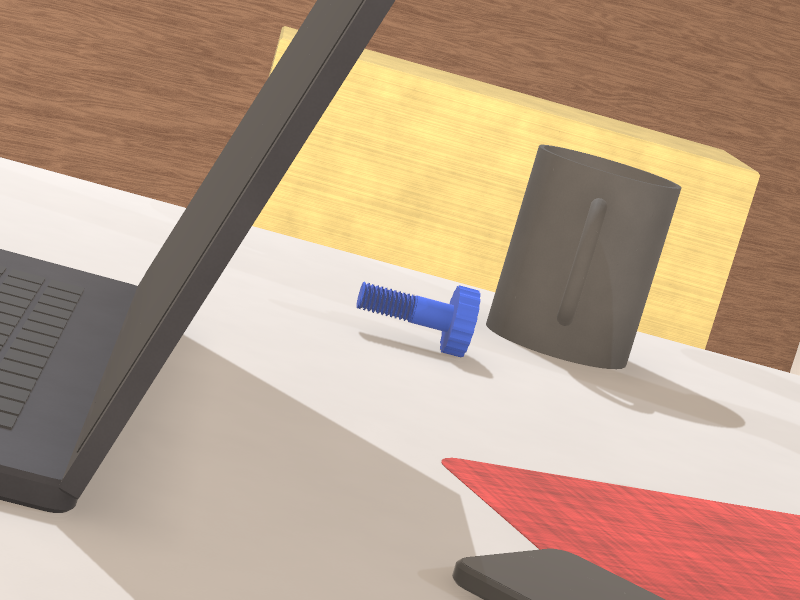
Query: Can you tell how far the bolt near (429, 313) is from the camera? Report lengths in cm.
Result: 116.0
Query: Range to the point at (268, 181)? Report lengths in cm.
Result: 69.5
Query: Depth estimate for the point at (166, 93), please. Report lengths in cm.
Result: 433.6
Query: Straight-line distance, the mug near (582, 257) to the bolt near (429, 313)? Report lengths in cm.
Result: 10.3
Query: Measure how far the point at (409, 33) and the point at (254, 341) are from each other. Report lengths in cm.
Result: 359.4
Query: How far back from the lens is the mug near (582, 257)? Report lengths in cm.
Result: 120.4
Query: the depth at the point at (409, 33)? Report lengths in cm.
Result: 460.6
